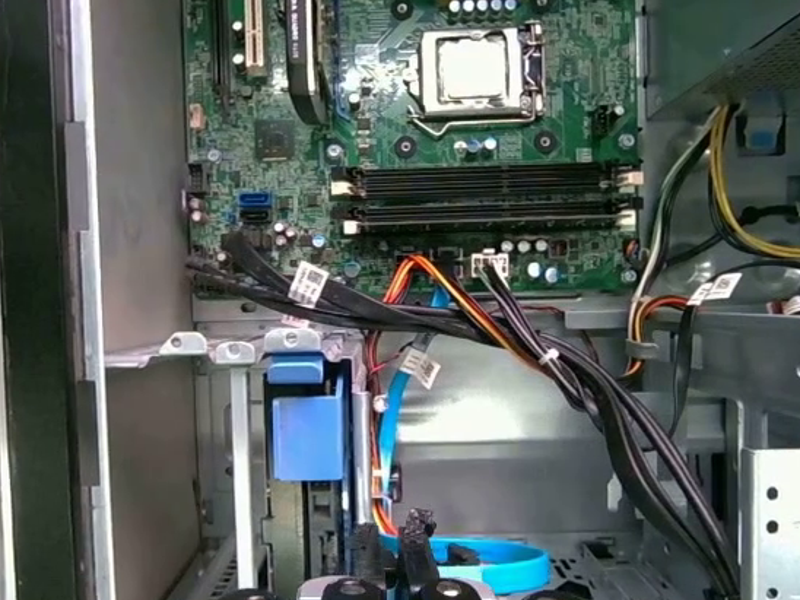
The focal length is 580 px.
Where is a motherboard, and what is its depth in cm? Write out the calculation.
Location: (386, 111)
Edge pixels: (189, 129), (638, 129)
Size in pixels = 638 - 189 = 449 px
Physical size: about 24.3 cm
Depth = focal length * physical size / size in pixels = 580 * 24.3 / 449 = 31.4 cm
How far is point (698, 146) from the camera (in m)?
0.30
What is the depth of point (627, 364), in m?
0.32
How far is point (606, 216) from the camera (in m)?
0.28
